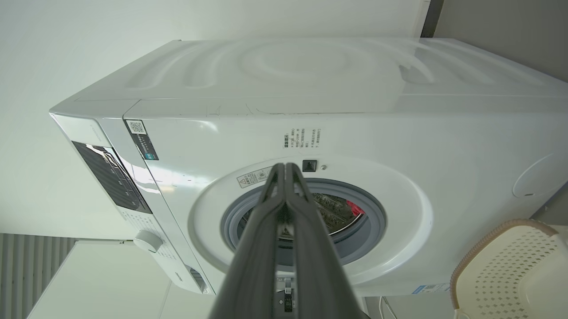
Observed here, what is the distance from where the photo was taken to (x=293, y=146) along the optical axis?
30.0 centimetres

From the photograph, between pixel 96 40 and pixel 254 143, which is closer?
pixel 254 143

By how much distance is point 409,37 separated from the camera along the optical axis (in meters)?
0.683

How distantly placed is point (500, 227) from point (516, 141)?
0.522 feet

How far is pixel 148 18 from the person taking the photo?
0.702 m

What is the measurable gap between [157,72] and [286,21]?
503 mm

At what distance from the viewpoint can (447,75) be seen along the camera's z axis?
37.6 cm

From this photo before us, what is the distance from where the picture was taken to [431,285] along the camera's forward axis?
1.993 ft

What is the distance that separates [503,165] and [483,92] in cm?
11.6

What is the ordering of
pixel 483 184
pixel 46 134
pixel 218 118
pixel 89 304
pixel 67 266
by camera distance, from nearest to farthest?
pixel 218 118 < pixel 483 184 < pixel 46 134 < pixel 89 304 < pixel 67 266

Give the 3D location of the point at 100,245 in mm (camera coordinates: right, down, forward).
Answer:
(-1188, 574, 1389)

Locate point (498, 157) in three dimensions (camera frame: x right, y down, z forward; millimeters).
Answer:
(320, 1, 314)

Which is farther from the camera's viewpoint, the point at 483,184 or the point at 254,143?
the point at 483,184

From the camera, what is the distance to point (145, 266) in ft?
4.191

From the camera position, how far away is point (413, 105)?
286 mm

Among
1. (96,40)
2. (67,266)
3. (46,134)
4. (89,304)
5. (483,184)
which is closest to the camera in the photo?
(483,184)

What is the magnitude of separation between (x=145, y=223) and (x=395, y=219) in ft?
1.642

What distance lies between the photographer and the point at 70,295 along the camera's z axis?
1.142m

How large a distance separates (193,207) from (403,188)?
0.370 metres

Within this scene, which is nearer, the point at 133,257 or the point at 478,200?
the point at 478,200

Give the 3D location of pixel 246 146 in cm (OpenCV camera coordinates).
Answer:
(-5.0, -1.5, 30.0)

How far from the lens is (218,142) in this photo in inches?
11.68

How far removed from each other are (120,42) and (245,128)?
0.777 meters
